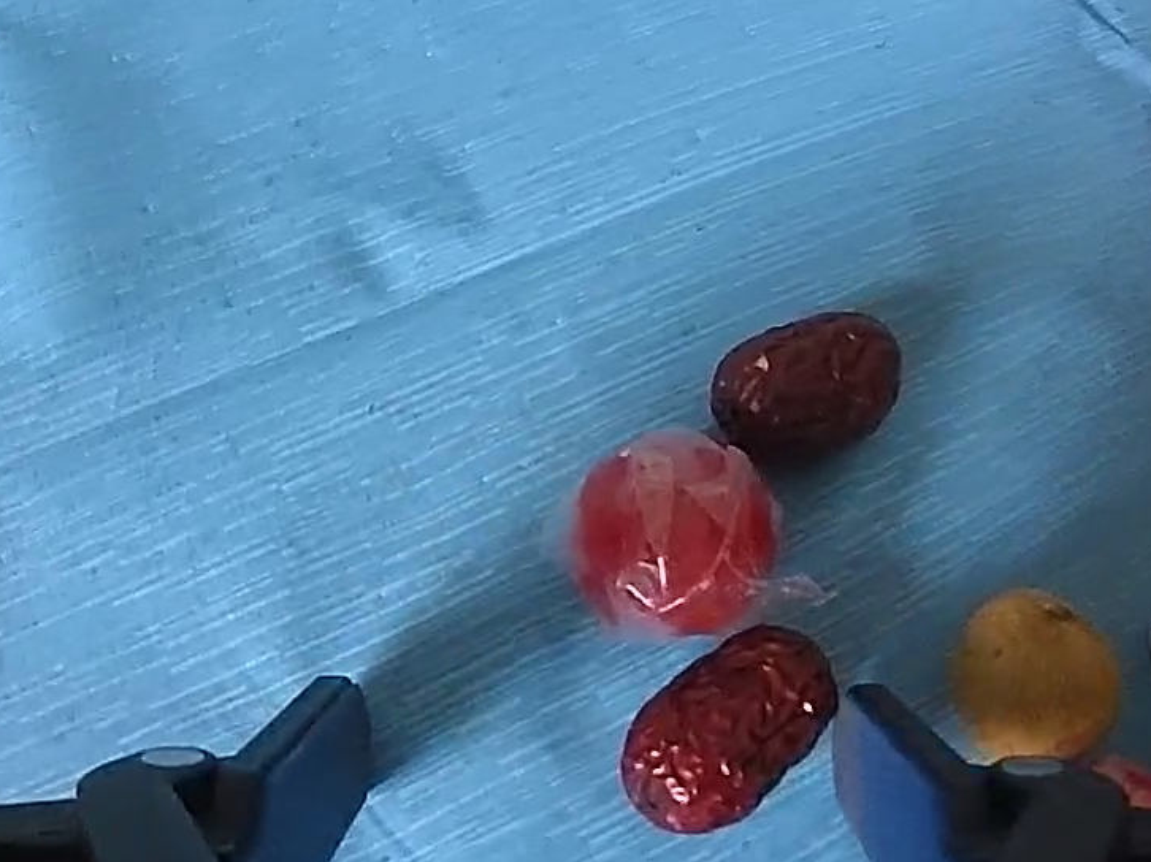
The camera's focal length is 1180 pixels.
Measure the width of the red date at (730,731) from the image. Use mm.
Something like 20 mm.
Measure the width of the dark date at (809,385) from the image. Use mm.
Something like 22 mm.
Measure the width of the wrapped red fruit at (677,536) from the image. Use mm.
Something like 29 mm.
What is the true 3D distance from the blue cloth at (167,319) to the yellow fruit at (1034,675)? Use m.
Estimated: 0.15 m.
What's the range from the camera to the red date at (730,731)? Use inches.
Its depth is about 6 in.
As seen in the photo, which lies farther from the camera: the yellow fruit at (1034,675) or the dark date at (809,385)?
The dark date, it's more distant.
